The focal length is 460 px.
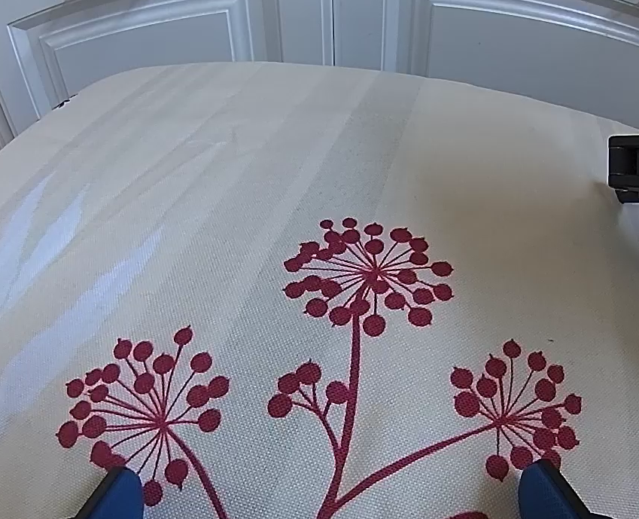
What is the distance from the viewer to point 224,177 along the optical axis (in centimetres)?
20.3

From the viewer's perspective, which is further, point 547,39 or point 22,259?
point 547,39

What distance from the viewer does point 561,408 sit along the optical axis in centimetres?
11.7

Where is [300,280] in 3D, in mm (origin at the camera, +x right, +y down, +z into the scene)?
(-6, 7, 155)

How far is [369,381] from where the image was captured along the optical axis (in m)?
0.13

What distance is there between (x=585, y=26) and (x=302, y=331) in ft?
1.59

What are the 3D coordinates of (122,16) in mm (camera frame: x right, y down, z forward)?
(-194, -253, 390)

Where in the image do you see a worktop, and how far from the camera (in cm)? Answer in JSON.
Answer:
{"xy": [472, 154], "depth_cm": 21.3}

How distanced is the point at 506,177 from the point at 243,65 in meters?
0.20

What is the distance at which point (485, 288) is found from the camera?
151 millimetres

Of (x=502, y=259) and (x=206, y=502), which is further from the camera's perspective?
(x=502, y=259)

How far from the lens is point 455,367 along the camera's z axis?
12.9cm

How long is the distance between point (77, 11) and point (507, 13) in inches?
16.93

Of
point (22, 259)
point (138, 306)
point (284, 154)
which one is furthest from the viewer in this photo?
point (284, 154)

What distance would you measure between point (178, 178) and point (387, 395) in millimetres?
139

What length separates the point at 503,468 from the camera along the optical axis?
105 mm

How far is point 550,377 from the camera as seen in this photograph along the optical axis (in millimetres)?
124

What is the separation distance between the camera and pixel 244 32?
0.41 meters
